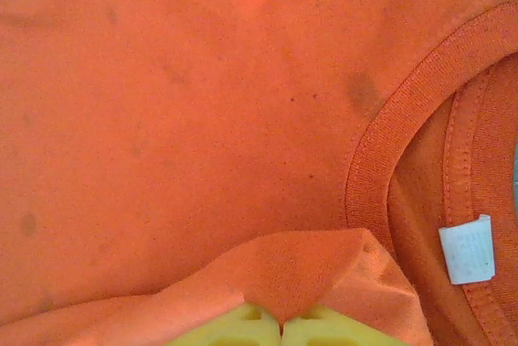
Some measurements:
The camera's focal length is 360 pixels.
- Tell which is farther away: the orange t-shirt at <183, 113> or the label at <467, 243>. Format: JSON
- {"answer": "orange t-shirt"}
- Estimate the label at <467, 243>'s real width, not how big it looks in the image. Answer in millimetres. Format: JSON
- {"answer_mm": 20}
